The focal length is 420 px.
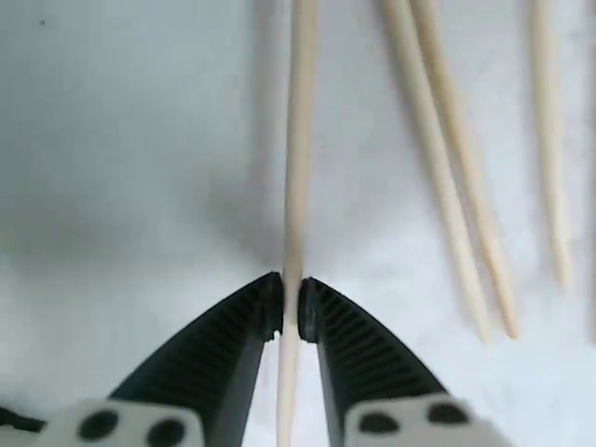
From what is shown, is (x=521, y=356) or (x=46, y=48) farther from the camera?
(x=521, y=356)

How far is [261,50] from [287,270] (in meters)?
0.07

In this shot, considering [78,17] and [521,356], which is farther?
[521,356]

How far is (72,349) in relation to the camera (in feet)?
0.46

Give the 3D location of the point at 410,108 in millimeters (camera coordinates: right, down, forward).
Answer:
(31, -35, 126)

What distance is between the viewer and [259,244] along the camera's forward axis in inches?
5.29

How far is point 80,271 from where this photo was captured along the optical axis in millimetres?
133

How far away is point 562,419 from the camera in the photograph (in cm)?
17.0

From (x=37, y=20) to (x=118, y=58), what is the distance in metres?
0.02

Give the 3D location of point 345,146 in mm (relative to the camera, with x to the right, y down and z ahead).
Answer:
(12, -24, 128)

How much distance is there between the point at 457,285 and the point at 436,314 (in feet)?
0.04

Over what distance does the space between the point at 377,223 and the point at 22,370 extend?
127 mm

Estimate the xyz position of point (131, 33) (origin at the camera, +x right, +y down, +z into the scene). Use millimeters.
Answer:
(-47, -51, 112)

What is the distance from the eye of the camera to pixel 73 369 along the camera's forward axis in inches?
5.54

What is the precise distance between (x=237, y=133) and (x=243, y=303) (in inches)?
1.93

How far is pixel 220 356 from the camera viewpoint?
96mm

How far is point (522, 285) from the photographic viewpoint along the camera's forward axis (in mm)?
147

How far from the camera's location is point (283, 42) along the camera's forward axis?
11.6 cm

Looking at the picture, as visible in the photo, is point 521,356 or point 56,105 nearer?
point 56,105

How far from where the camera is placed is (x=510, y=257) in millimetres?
144

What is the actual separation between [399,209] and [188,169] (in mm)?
67
